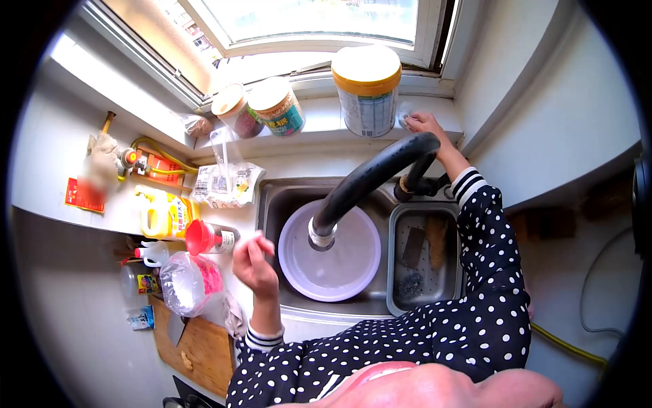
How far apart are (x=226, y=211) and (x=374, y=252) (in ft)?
1.63

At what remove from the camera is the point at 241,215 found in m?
0.61

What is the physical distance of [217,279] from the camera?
505 mm

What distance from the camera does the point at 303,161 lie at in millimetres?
629

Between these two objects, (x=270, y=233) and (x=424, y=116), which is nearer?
(x=424, y=116)

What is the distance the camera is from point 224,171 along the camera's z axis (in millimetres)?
530

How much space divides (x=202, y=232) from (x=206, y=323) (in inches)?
14.13

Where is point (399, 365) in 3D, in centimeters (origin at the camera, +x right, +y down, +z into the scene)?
(3.8, 8.5, 8.5)

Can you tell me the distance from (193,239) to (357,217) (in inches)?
19.65

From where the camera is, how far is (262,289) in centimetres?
28.2

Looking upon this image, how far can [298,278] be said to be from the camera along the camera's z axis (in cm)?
67.5

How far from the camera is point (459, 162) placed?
0.35 metres

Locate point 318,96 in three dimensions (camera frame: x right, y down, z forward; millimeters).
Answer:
(-33, -309, 521)

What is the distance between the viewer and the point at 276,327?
0.33m

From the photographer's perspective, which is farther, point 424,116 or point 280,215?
point 280,215

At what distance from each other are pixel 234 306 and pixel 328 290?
1.020 feet

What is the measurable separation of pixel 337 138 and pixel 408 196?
254mm

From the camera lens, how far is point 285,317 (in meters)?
0.54

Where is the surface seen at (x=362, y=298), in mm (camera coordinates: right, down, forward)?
(115, 323, 688)

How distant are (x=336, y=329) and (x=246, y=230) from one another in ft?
1.26
